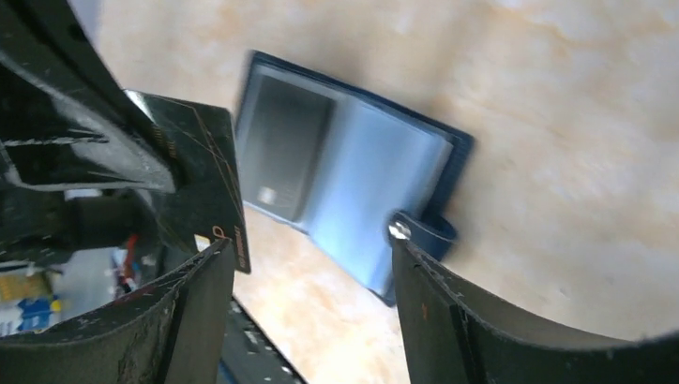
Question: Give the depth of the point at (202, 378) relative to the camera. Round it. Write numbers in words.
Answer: ten centimetres

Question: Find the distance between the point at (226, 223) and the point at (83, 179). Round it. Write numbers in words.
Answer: seven centimetres

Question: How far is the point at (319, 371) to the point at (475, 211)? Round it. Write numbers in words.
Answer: sixteen centimetres

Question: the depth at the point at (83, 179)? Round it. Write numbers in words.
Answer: nineteen centimetres

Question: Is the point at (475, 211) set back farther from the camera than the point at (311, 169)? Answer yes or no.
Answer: no

